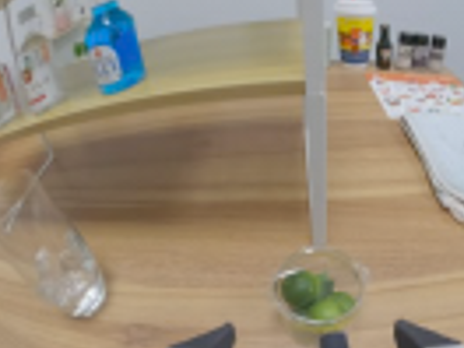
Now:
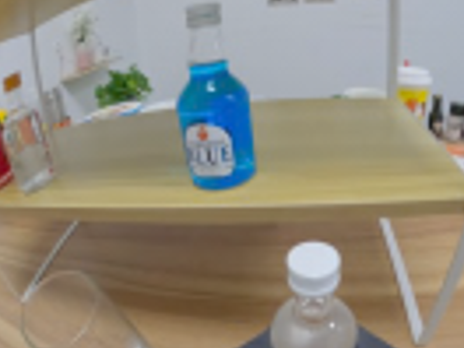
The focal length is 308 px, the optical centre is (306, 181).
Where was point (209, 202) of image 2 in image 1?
[105, 102]
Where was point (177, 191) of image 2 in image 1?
[90, 100]
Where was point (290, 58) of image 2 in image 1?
[264, 0]
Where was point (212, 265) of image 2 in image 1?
[150, 179]
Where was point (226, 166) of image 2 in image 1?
[116, 74]
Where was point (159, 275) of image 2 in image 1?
[108, 192]
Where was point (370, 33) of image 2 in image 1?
out of view
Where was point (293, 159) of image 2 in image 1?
[177, 67]
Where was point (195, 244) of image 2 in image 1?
[139, 164]
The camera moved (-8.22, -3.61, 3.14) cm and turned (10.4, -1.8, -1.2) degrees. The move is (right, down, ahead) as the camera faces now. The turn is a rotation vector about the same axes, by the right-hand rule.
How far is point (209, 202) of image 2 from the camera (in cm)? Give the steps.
In image 1: (105, 102)
Lens distortion: too large to triangulate
Depth by eye: about 15.6 cm
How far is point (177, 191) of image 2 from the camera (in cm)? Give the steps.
In image 1: (90, 100)
Lens distortion: too large to triangulate
Depth by eye: about 16.6 cm
